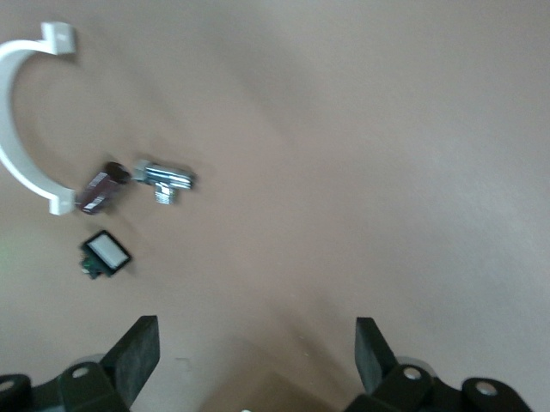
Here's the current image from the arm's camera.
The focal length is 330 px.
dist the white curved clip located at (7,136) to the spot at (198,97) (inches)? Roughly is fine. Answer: about 9 inches
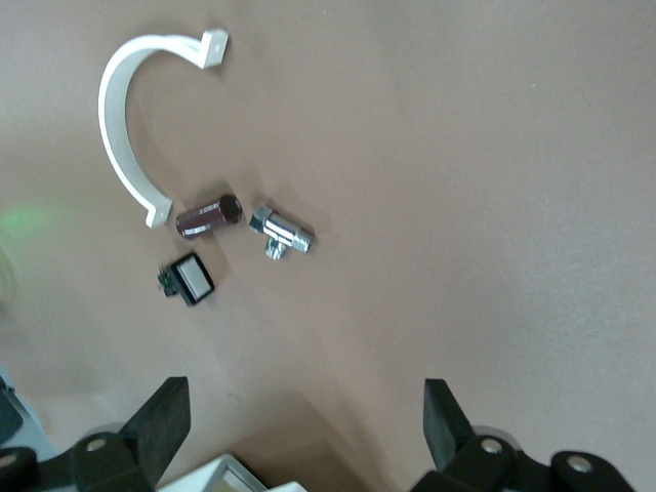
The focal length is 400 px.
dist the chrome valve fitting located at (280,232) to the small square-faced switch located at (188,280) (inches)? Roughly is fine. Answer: about 5 inches
